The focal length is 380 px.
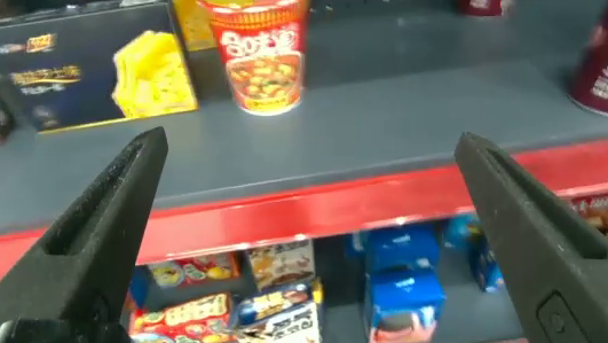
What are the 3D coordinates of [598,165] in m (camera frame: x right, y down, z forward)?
(0.221, -0.004, 0.292)

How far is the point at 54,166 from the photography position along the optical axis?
29.4 centimetres

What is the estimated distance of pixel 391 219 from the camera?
288 mm

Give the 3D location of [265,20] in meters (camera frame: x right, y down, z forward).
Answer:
(-0.028, -0.108, 0.265)

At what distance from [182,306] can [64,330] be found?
20.03 inches

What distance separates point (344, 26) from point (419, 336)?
43.5 cm

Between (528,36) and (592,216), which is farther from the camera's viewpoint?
(592,216)

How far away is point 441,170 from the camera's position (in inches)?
10.97

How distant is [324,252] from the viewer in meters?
0.66

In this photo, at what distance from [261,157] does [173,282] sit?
43.5 cm

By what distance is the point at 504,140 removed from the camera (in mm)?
298

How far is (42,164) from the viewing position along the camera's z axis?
11.67 inches

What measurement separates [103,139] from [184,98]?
0.08 m

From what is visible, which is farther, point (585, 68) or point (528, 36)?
point (528, 36)

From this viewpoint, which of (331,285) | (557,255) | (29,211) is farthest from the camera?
(331,285)

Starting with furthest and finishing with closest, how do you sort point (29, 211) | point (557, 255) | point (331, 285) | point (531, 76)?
point (331, 285) > point (531, 76) > point (29, 211) > point (557, 255)

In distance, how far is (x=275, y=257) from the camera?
0.58m

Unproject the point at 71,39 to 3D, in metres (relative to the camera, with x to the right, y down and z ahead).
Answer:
(-0.179, -0.102, 0.276)

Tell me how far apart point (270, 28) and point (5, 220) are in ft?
0.78

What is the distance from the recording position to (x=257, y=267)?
0.59 meters

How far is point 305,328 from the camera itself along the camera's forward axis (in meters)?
0.49

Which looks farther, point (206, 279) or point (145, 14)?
point (206, 279)

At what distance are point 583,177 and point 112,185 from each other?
33.0 centimetres
